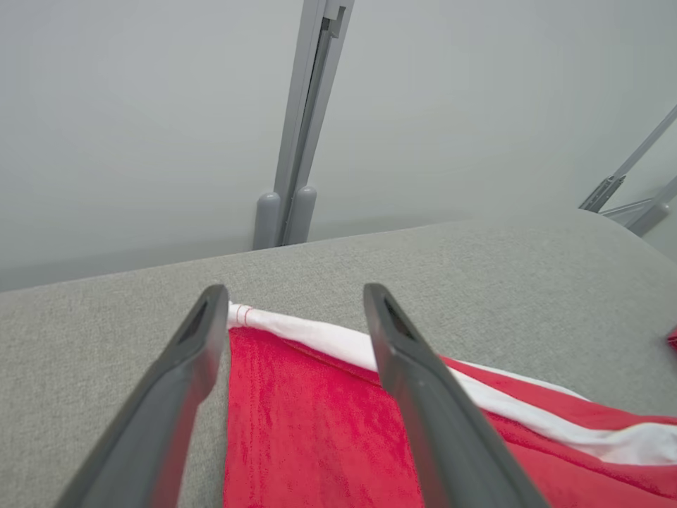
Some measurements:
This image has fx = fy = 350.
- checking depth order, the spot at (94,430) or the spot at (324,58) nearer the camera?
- the spot at (94,430)
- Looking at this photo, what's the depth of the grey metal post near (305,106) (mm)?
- 466 mm
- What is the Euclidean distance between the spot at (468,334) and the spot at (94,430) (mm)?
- 270 mm
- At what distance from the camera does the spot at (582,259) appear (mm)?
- 472 mm
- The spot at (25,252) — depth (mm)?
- 402 mm
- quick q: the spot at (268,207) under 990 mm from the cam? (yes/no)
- yes
